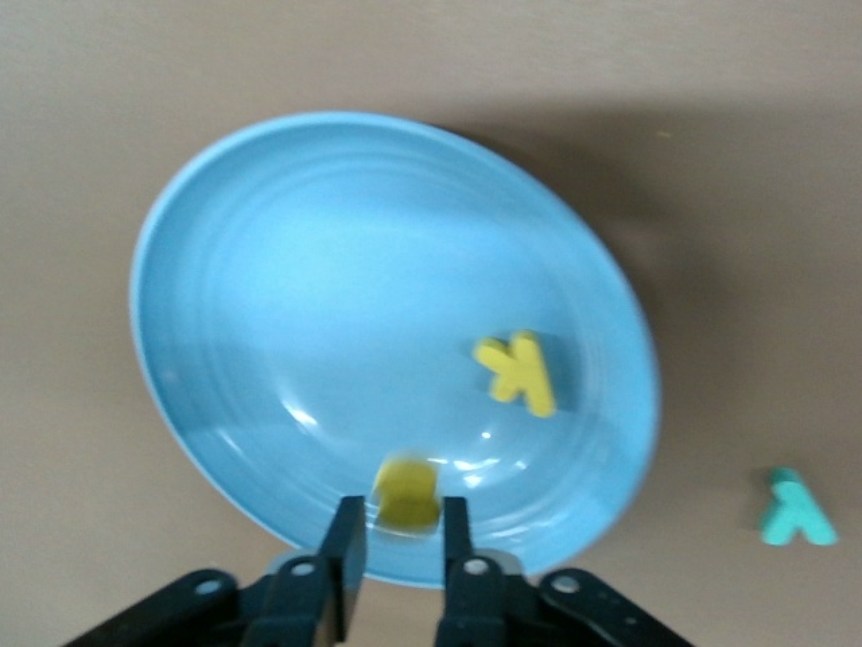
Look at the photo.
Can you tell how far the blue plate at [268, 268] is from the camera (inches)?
7.8 inches

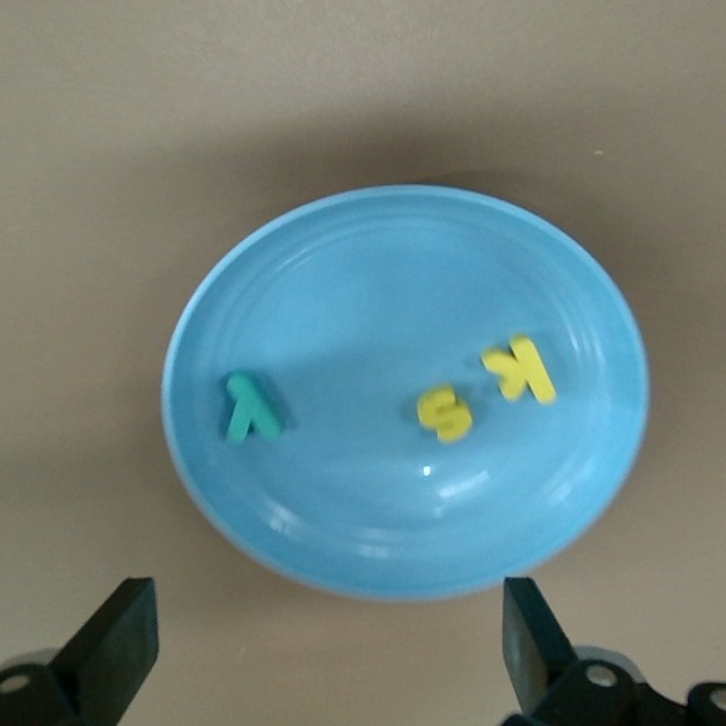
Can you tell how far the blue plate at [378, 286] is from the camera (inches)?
9.3 inches

